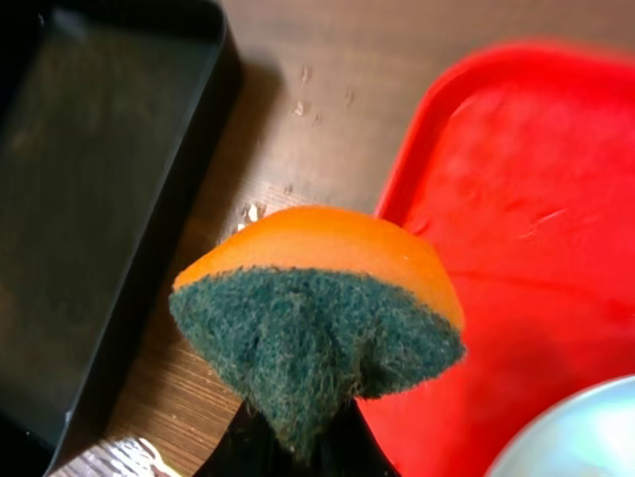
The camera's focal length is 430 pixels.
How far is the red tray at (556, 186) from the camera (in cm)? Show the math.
True size ≈ 16.8 cm
Edge pixels: (543, 47), (543, 410)
Apparent size = 410 − 47 = 363 px
Distance = focal length × true size / apparent size = 430 × 16.8 / 363 = 19.9 cm
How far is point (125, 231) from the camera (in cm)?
26.0
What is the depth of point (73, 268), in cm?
26.5
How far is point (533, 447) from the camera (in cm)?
18.4
